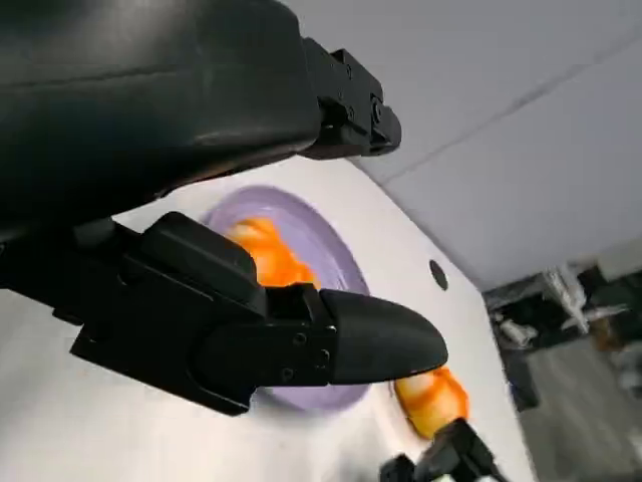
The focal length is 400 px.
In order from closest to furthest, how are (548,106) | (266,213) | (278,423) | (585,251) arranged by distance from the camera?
1. (278,423)
2. (266,213)
3. (548,106)
4. (585,251)

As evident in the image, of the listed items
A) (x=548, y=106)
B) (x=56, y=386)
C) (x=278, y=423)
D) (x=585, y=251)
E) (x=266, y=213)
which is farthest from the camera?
(x=585, y=251)

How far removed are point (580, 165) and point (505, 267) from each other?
0.218 m

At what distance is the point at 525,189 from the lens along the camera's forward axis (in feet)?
1.857

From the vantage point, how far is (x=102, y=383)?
0.661 ft

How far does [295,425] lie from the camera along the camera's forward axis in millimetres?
277

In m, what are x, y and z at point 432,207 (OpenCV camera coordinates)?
(0.165, -0.055, 0.615)

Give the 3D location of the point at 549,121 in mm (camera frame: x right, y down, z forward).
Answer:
(278, -152, 488)

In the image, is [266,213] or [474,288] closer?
[266,213]

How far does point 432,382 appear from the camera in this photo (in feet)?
1.178

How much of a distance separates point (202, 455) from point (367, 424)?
0.154m

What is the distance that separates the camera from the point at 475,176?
1.839ft

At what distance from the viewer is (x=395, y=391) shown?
380 millimetres

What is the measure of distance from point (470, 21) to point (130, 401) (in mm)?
463

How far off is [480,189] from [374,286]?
0.249 metres

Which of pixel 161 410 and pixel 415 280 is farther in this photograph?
pixel 415 280

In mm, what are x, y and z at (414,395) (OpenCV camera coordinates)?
(80, 139, 358)

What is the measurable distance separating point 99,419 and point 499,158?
0.526 metres

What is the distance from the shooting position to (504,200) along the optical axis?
0.584 m

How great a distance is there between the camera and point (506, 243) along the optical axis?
2.113 feet

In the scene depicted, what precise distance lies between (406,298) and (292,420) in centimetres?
25.1

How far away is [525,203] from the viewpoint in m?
0.584

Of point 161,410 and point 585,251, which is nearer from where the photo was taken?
point 161,410
